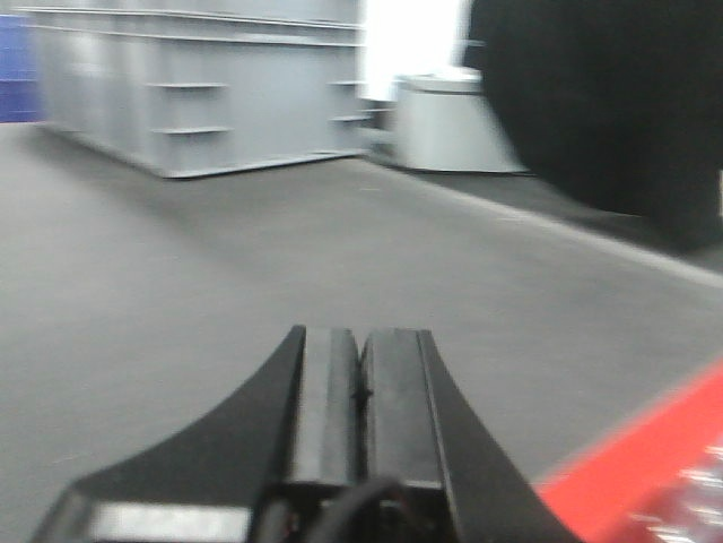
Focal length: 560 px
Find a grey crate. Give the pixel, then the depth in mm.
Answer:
column 193, row 95, 800 mm
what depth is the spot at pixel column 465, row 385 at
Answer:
About 375 mm.
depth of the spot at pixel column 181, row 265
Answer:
About 541 mm.
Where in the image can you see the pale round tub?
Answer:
column 452, row 119
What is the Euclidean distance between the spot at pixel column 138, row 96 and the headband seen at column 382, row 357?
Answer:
Can't see any headband.
